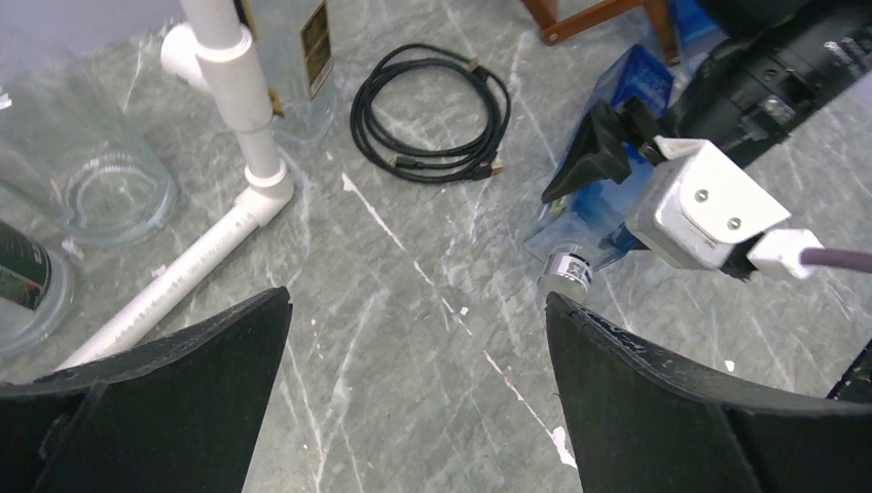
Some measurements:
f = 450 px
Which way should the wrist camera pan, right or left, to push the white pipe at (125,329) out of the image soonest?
right
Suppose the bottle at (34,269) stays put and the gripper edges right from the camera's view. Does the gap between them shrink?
no
